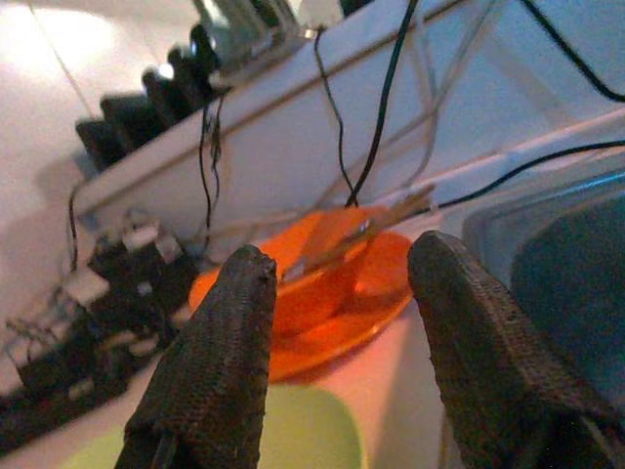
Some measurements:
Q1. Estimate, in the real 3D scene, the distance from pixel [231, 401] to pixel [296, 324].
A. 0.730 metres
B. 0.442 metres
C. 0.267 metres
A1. C. 0.267 metres

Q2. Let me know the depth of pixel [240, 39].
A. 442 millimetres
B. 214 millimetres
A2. A. 442 millimetres

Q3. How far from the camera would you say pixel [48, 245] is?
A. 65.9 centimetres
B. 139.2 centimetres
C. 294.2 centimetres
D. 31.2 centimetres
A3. A. 65.9 centimetres

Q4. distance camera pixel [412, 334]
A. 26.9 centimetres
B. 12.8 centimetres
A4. A. 26.9 centimetres

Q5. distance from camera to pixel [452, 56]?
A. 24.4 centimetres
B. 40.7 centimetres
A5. B. 40.7 centimetres

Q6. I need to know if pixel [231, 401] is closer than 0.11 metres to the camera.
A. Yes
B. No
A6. A. Yes

